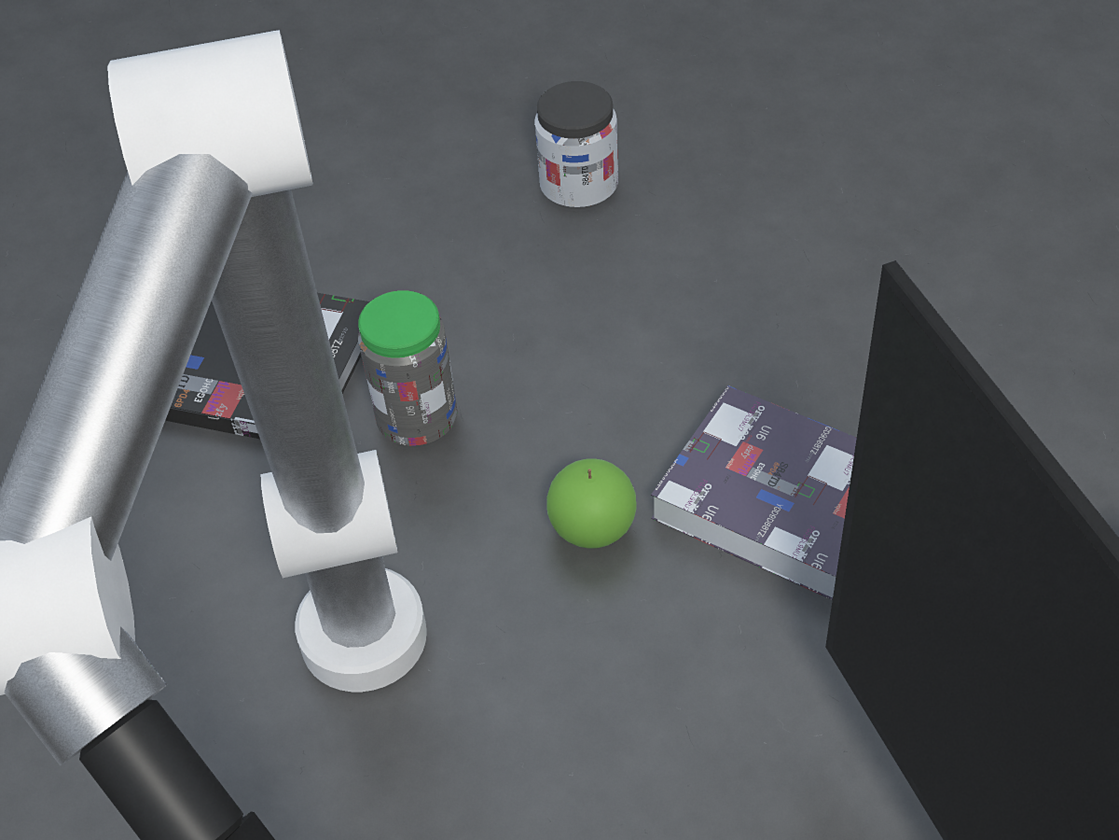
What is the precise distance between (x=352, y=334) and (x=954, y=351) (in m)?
0.78

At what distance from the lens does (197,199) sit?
73.4 cm

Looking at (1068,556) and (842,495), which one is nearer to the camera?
(1068,556)

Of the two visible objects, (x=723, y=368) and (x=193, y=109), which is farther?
(x=723, y=368)

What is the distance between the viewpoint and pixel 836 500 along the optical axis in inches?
49.89

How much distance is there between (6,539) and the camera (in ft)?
2.29

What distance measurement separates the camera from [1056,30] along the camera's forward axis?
1714 mm

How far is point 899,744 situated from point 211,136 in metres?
0.60

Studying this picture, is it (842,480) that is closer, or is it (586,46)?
(842,480)

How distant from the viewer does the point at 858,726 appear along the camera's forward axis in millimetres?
1170

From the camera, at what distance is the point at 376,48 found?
1758 mm

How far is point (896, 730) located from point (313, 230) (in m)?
0.83

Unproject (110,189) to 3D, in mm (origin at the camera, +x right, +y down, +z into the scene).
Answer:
(-473, -242, 1621)

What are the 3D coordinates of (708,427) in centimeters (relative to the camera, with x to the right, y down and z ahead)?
(12.8, 0.7, 132.5)

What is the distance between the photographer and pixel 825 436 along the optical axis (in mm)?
1312

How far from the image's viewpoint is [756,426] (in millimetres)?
1323

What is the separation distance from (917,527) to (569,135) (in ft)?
2.38

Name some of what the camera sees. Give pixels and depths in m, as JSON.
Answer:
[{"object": "book", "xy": [763, 489], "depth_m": 1.279}]
